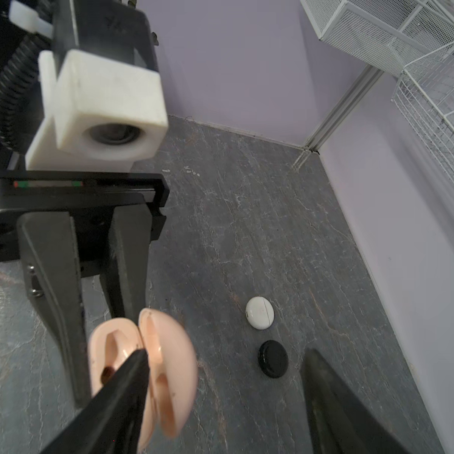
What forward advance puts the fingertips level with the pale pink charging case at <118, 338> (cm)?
It's 1.6 centimeters.
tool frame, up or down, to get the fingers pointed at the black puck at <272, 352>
Shift down.
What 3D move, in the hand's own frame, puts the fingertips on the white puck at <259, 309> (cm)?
You'd move 6.2 centimeters to the right, 23.0 centimeters down and 25.1 centimeters forward.
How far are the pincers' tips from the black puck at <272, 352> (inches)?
13.5 inches, roughly.
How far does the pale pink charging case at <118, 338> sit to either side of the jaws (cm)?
Around 4.5 centimeters to the left.
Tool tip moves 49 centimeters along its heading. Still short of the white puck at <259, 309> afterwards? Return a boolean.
False
